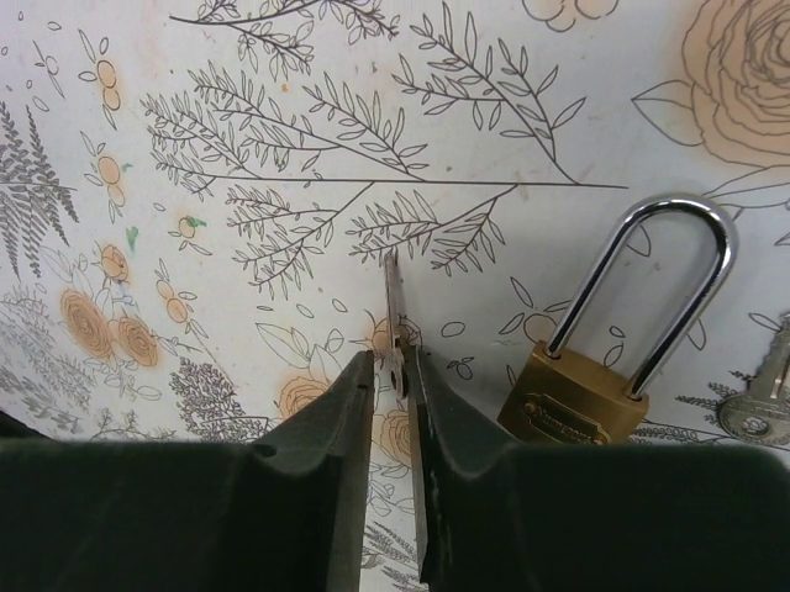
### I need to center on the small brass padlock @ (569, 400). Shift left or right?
Right.

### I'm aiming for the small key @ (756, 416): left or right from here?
Right.

